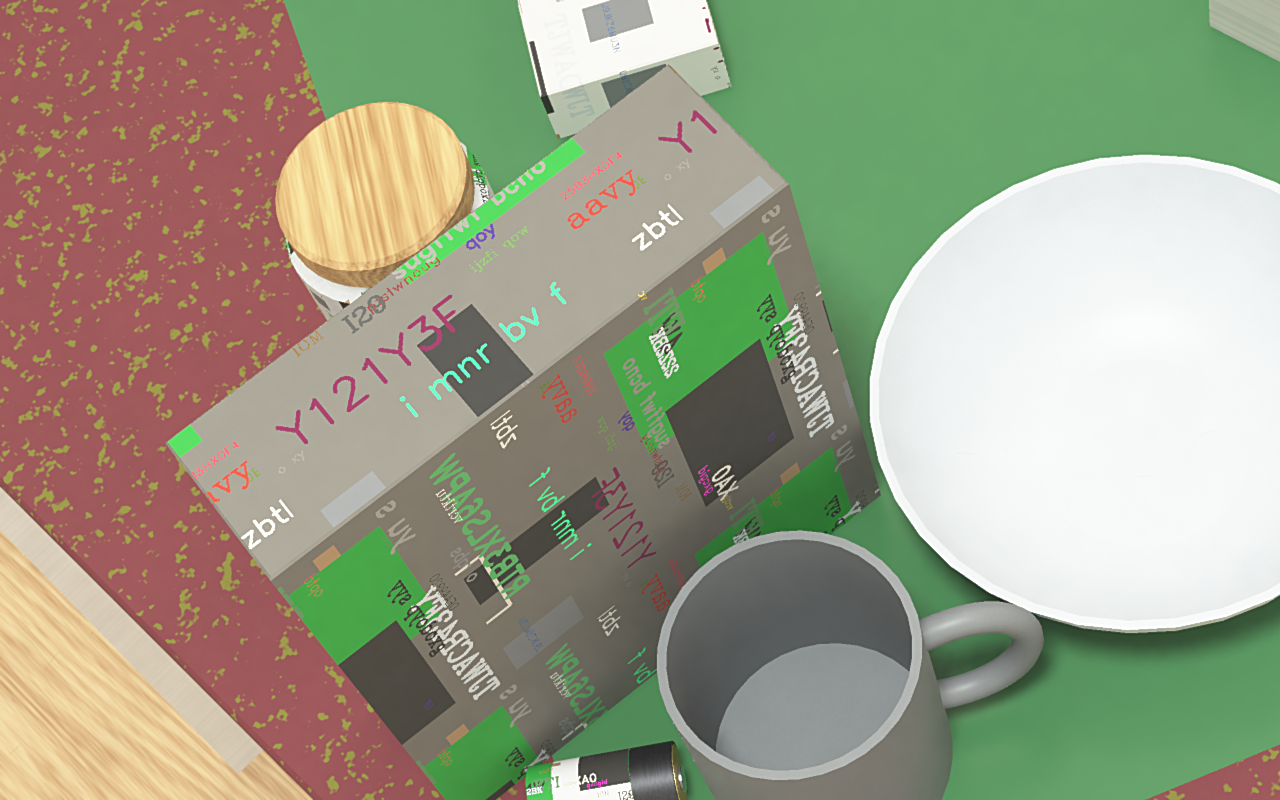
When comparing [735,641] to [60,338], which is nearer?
[735,641]

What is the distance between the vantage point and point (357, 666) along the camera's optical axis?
801 millimetres

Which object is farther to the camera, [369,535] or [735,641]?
[735,641]

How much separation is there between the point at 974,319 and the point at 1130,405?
62mm

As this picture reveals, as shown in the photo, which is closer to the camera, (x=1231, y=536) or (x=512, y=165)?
(x=1231, y=536)

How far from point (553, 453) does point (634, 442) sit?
0.034 meters

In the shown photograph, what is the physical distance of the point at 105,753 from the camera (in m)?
2.020

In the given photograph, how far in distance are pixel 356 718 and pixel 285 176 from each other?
0.631 feet

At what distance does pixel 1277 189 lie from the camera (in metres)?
0.905

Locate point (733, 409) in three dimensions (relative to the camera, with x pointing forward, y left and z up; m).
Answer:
(0.835, -0.029, -0.003)

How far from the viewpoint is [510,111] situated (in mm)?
1054

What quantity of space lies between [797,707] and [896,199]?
20.4 cm

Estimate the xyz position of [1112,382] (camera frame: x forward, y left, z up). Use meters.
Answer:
(0.941, -0.165, 0.006)

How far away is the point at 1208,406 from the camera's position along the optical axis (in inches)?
36.58

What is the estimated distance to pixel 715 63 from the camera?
1022mm

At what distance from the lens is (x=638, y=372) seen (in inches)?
30.91

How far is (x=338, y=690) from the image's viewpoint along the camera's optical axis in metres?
0.952
